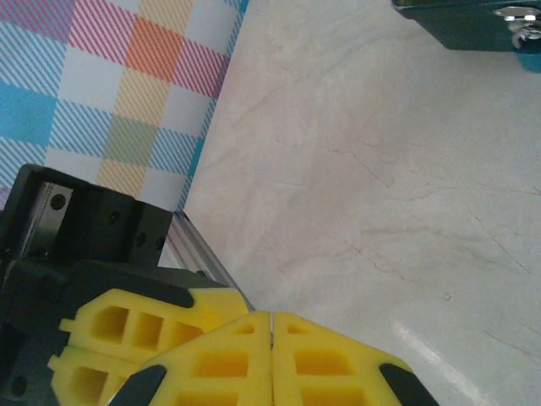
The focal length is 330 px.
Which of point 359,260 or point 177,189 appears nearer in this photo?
point 359,260

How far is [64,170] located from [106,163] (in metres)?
0.071

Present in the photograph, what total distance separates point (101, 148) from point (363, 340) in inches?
21.96

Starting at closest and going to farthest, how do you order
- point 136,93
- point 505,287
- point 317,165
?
point 505,287, point 317,165, point 136,93

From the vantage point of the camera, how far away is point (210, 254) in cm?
56.8

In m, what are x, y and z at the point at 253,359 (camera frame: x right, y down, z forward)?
(-0.003, 0.031, 0.066)

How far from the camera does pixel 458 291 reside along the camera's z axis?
244 millimetres

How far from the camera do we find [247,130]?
52.4cm

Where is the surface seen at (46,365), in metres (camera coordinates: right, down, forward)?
(-0.068, 0.050, 0.102)

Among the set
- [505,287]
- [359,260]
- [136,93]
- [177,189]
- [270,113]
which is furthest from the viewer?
[177,189]

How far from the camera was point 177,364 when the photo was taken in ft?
0.213

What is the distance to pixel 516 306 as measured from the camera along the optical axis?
0.705 feet

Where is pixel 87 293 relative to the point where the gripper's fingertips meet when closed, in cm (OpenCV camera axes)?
(-5.7, -0.7, 1.0)

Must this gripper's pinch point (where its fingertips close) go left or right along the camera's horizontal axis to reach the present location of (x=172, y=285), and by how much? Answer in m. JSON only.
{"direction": "left", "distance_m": 0.030}

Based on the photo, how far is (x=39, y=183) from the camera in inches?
4.62

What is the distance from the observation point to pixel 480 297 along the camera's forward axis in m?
0.232

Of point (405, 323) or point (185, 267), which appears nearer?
point (405, 323)

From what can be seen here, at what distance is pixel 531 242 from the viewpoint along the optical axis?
213 mm

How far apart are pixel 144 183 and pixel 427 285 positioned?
1.902 feet

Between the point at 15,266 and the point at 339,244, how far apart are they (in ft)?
0.925

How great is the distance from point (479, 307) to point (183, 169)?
23.88 inches

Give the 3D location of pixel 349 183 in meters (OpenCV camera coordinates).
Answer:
(0.086, -0.021, 0.343)

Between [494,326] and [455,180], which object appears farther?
[455,180]

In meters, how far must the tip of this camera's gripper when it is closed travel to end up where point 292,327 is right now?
0.014

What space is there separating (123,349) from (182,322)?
1.9cm

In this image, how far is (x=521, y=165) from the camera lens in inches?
8.79

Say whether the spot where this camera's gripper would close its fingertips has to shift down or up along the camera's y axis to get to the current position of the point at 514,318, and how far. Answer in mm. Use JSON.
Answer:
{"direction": "down", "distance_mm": 39}
